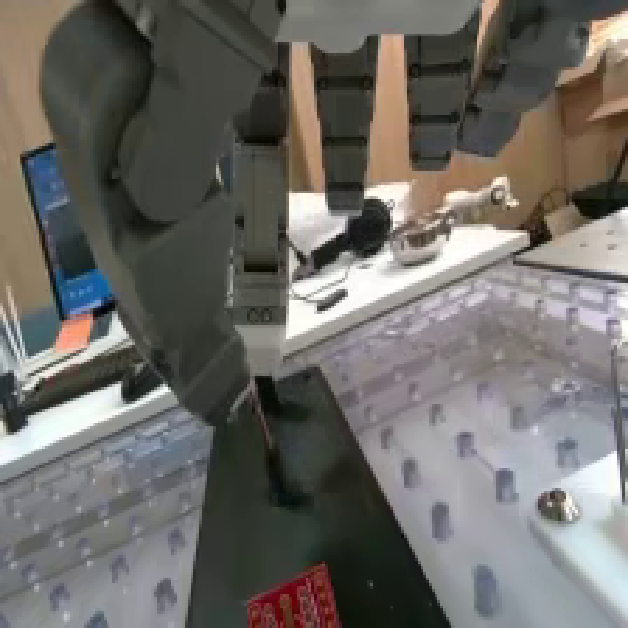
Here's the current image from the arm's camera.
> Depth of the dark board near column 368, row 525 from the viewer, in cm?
about 12.5 cm
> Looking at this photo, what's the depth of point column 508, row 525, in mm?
about 119 mm
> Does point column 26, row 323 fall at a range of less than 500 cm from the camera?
yes
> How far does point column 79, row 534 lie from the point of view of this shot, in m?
about 0.196 m
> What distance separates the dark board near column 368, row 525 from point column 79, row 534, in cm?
about 16.0 cm
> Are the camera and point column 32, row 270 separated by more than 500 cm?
no
